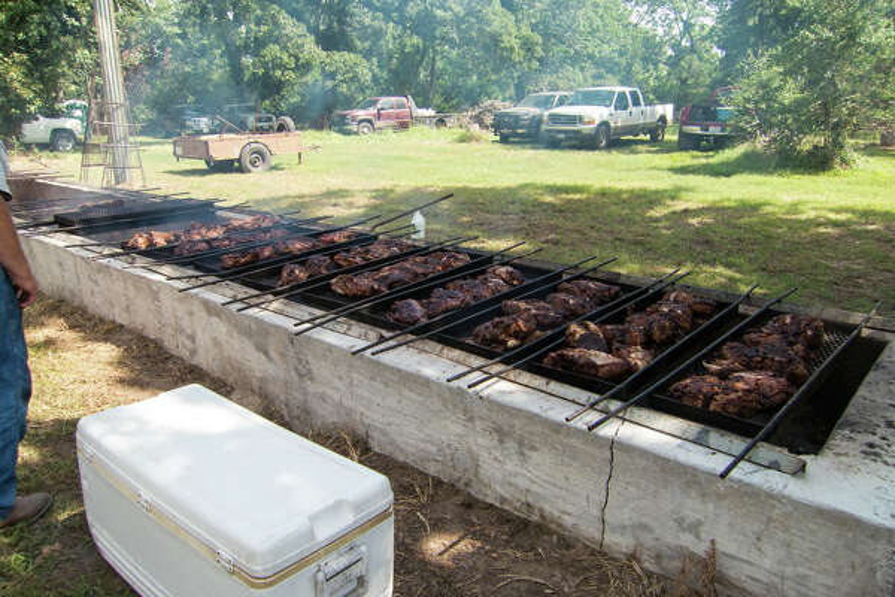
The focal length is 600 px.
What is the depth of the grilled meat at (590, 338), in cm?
331.6
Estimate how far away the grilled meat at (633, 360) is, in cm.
317.6
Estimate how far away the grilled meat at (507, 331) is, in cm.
344.7
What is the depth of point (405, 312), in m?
3.775
